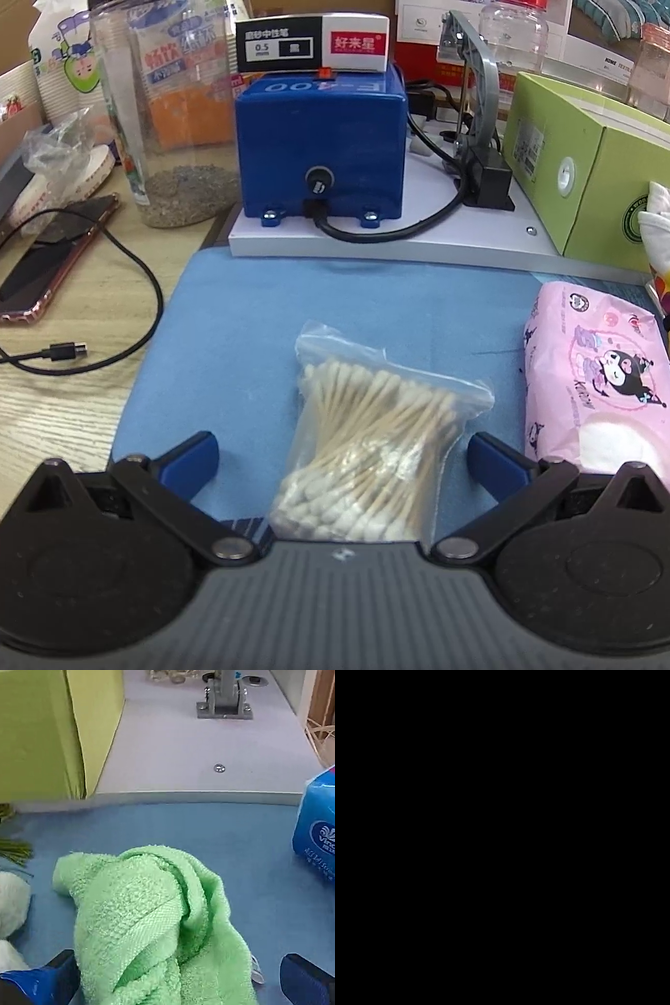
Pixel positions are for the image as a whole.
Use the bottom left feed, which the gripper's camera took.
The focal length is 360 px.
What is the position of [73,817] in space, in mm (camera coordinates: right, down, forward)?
(-60, -13, 226)

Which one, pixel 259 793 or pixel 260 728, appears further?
pixel 260 728

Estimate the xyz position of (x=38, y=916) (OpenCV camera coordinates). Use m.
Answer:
(-0.069, 0.041, 0.181)

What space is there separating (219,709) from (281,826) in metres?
0.12

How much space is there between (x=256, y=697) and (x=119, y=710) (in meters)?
0.13

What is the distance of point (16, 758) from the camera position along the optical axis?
0.628 ft

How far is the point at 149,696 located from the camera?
323mm

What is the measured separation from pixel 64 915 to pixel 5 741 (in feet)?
0.33

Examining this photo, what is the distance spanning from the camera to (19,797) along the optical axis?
8.41 inches

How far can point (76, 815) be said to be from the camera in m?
0.23

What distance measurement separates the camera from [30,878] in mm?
198

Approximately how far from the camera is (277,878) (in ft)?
0.63

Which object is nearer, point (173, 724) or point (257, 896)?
point (257, 896)

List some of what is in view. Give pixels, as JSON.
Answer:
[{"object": "green towel", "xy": [162, 939]}]

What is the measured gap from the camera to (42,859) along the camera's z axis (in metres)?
0.21

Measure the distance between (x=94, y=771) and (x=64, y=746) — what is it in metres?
0.04

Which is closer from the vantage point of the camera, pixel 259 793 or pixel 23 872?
pixel 23 872

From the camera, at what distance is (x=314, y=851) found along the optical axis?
18.0 centimetres
